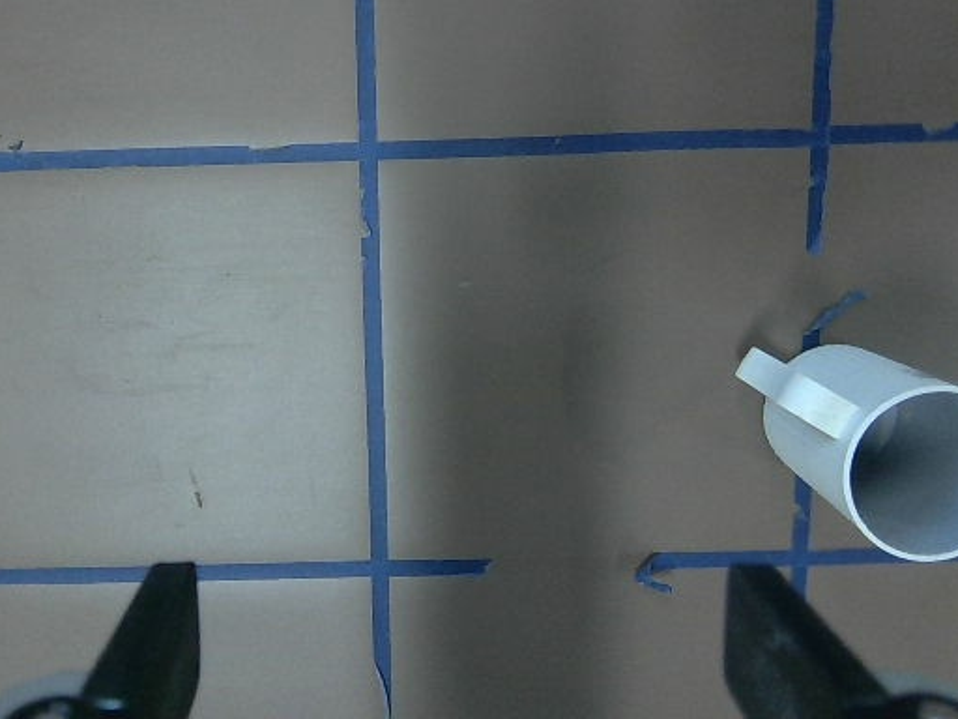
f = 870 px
how far left-right is the cup at <884, 439> relative to the hand
[1] left by 10.2 inches [2] right by 10.2 inches
2
